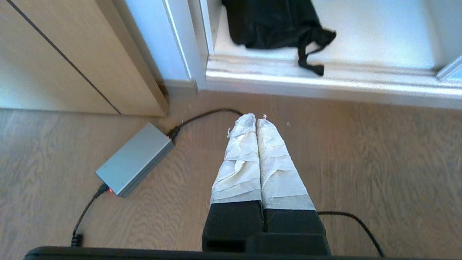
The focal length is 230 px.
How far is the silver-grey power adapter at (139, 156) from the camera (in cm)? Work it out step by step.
Real size ≈ 21.8 cm
Opposite edges: (108, 186), (163, 134)
Size in pixels = √((163 - 108)² + (186 - 134)²) = 76 px
Depth = focal length × real size / size in pixels = 230 × 21.8 / 76 = 66.0 cm
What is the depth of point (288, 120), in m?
0.803
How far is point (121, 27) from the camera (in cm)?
47.5
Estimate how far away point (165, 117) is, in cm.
81.7
